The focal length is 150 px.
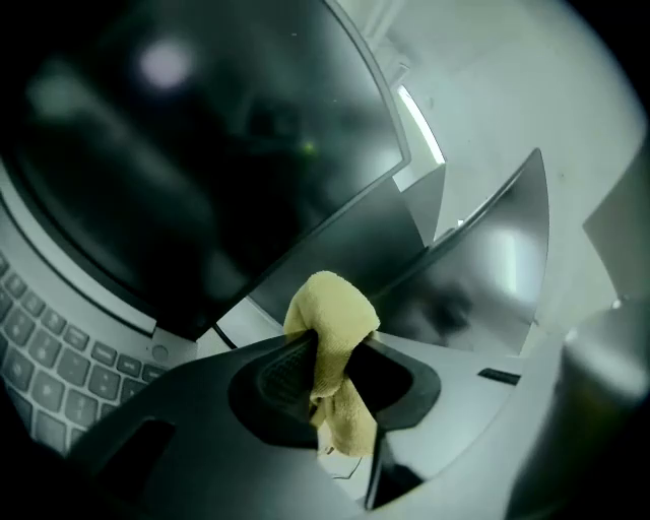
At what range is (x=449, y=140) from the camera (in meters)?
1.887

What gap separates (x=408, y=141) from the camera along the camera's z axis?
2.181 metres

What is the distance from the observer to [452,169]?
225.5 centimetres

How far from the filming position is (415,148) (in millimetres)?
2234

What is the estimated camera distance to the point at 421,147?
2.224m

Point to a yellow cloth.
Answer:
(330, 326)

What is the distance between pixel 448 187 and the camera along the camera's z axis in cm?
251.4

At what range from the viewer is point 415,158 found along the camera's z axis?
230.6 cm
